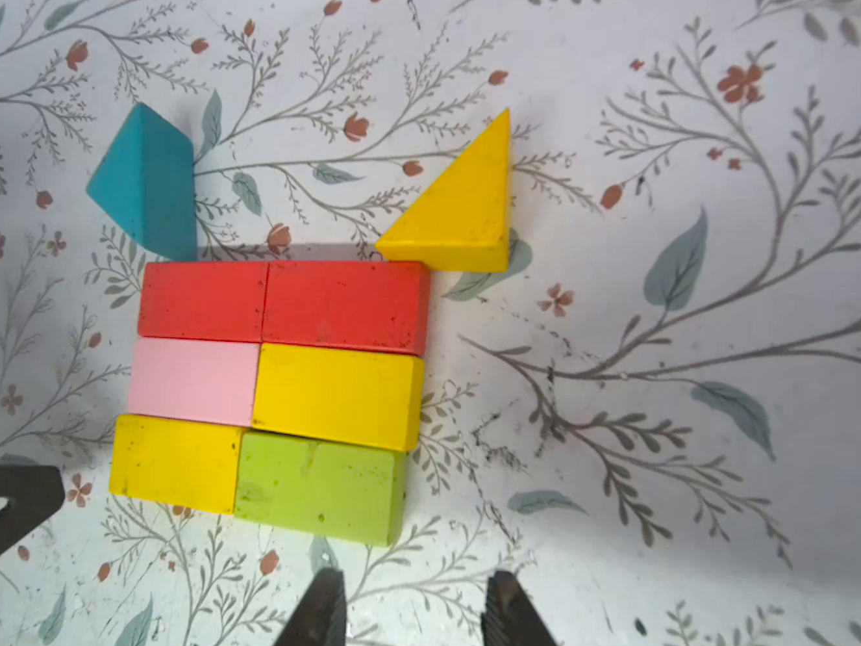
Q1. Okay, and how long is the yellow block?
A1. 6.2 cm

Q2. How much distance separates the camera from the teal triangle?
A2. 17.3 cm

